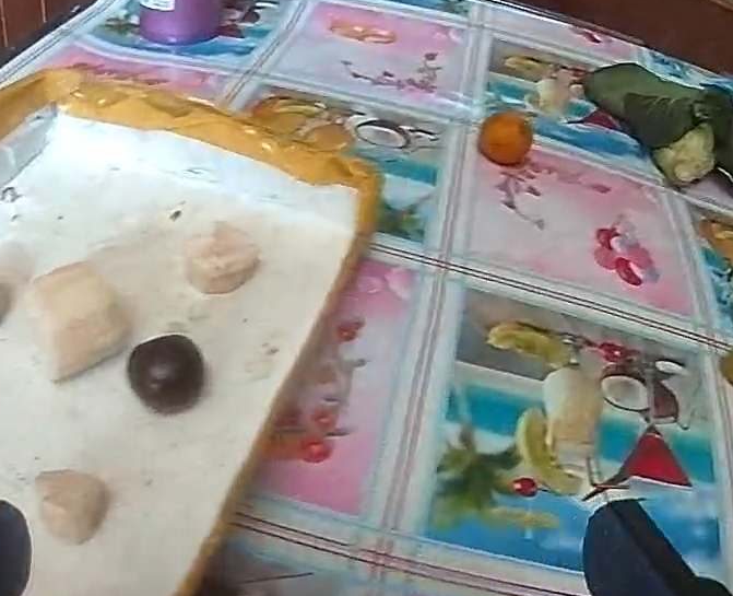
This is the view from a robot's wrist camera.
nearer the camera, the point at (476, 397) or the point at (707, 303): point at (476, 397)
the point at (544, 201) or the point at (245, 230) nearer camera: point at (245, 230)
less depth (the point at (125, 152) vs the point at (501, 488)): point at (501, 488)
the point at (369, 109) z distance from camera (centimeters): 40.8
